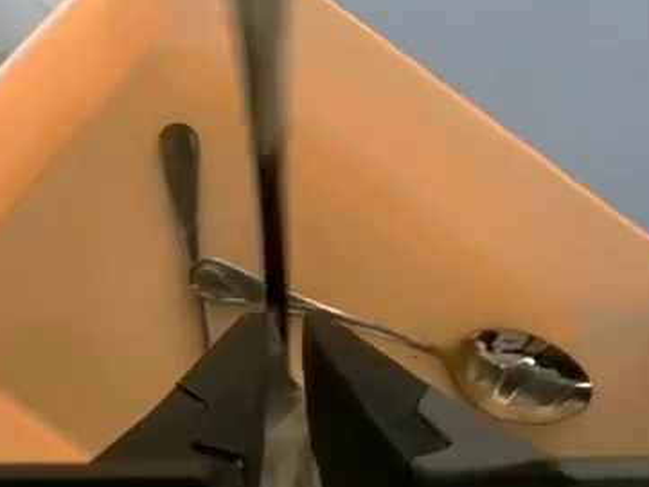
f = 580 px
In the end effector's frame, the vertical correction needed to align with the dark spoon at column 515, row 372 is 3.0 inches down.
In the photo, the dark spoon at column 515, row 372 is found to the right of the gripper.
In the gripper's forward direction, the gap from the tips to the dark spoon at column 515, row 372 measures 4.3 inches.
